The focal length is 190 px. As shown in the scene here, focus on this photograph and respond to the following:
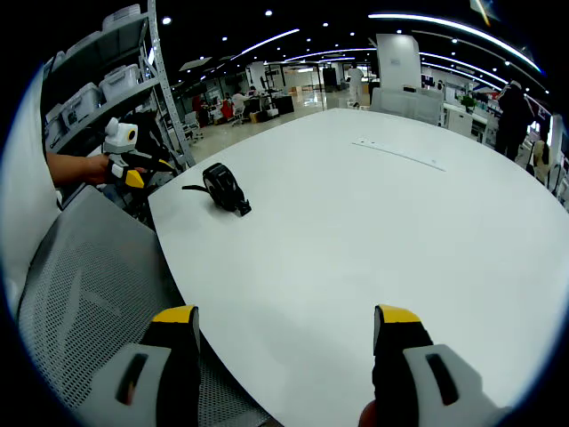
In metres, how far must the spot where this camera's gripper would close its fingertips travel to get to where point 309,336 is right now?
0.07

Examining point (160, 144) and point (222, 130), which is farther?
point (222, 130)

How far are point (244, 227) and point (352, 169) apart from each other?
268 mm

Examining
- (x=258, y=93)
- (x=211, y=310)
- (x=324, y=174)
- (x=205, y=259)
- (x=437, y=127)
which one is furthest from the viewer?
(x=258, y=93)

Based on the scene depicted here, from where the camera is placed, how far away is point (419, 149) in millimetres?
447

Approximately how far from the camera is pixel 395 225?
0.26 metres

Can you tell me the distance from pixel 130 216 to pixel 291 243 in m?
0.35

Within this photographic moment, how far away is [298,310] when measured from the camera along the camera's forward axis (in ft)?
0.63

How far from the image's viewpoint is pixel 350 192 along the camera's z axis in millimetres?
335

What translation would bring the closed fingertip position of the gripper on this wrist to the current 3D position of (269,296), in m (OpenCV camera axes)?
(-0.026, 0.030, 0.086)

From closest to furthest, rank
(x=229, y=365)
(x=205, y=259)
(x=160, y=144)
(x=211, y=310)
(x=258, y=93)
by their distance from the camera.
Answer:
(x=229, y=365), (x=211, y=310), (x=205, y=259), (x=160, y=144), (x=258, y=93)

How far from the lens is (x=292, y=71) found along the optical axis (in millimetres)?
4795

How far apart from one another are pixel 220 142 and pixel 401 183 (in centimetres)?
357.0

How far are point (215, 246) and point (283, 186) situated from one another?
186 millimetres

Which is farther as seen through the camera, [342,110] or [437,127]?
[342,110]

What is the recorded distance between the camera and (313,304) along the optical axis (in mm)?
195

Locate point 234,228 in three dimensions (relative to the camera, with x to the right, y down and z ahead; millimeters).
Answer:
(-94, 14, 316)

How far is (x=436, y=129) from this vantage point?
0.62 m

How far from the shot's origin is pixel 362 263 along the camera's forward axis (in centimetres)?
22.3

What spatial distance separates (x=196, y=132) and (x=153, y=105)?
347.4 cm

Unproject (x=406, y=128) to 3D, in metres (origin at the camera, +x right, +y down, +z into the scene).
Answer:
(0.501, -0.388, 0.612)

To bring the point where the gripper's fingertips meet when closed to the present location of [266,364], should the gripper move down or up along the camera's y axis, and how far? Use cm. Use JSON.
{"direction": "down", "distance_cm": 8.6}

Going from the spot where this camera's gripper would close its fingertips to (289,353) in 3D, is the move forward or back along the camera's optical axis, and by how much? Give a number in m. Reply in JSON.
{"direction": "forward", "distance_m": 0.031}

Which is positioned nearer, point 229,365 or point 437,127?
point 229,365

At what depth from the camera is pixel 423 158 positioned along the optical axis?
404mm

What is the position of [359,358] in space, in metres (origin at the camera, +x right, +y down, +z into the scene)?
(0.070, 0.136, 0.139)

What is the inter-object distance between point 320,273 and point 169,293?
0.24m
